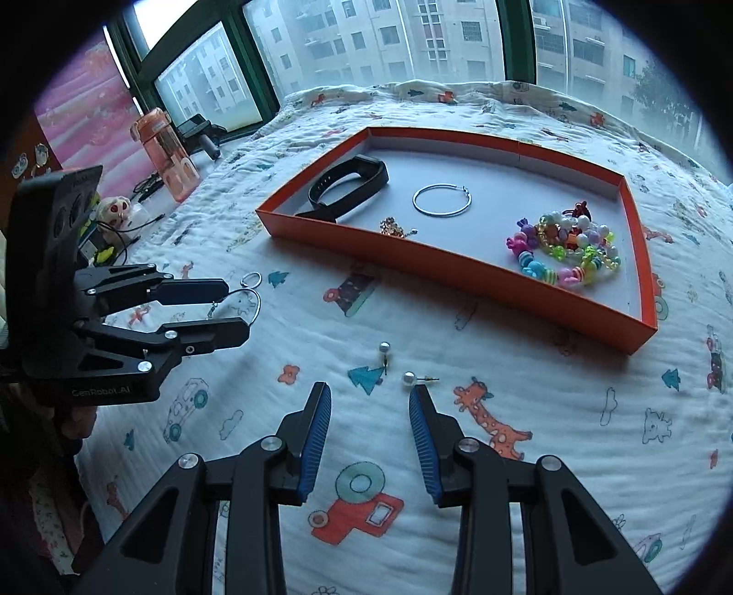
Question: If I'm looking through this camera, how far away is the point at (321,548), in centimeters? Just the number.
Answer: 9.5

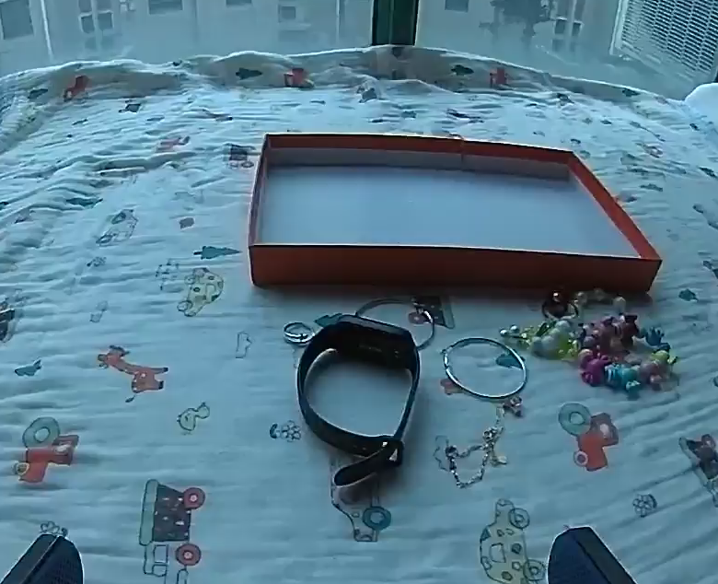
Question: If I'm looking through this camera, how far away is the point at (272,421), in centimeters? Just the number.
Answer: 27.9

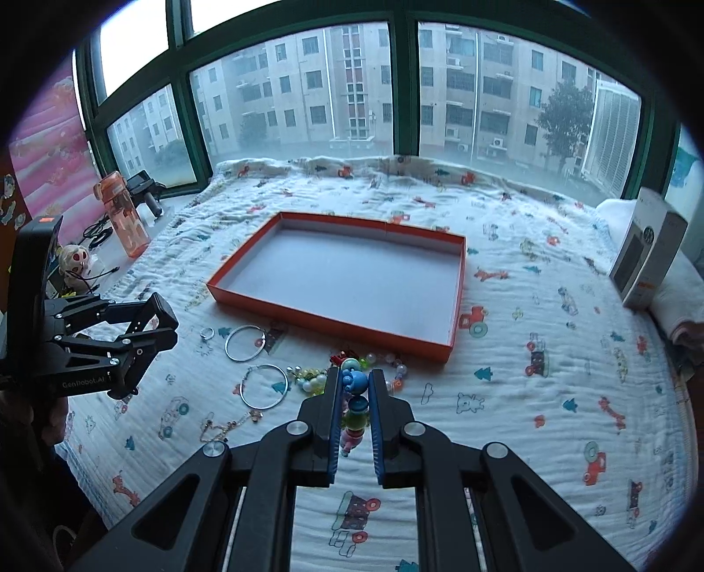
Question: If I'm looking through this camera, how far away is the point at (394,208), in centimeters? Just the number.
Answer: 45.3

